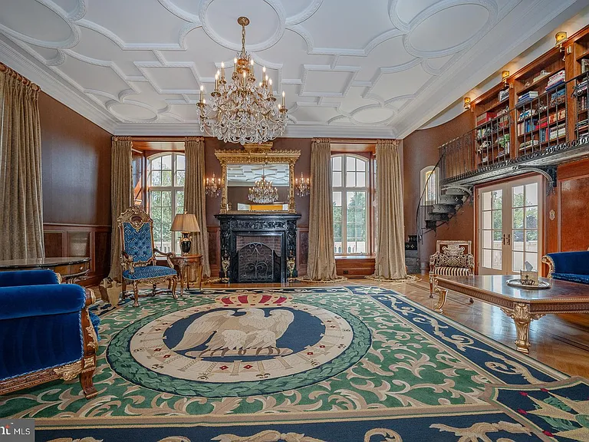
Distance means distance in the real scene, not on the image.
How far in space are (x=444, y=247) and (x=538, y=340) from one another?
3.58m

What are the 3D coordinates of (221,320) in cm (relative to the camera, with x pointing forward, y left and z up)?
(379, 90, -122)

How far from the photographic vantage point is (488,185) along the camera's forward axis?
6.75m

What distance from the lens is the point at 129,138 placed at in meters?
7.02

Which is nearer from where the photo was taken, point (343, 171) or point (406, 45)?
point (406, 45)

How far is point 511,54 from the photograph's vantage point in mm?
3852

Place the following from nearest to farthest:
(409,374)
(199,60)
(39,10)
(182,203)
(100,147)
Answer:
(409,374), (39,10), (199,60), (100,147), (182,203)

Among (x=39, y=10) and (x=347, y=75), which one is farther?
(x=347, y=75)

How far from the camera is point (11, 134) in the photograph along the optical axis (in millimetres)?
4195

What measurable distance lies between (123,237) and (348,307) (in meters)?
3.85

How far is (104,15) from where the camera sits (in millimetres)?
3387

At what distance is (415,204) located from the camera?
9070 mm

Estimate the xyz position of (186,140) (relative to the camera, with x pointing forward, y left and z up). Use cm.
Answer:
(709, 248, 185)

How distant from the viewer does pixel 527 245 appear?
575 centimetres

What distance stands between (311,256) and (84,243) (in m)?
4.65

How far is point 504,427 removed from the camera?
5.61 feet

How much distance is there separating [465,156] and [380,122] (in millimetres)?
2136

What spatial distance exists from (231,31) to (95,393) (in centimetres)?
385

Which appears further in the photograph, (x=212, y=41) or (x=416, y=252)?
(x=416, y=252)

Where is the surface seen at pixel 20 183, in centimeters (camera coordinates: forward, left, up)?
(423, 377, 51)

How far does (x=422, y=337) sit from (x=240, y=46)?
161 inches

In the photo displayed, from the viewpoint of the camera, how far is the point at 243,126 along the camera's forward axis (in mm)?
3688

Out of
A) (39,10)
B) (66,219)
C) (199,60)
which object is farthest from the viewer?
(66,219)
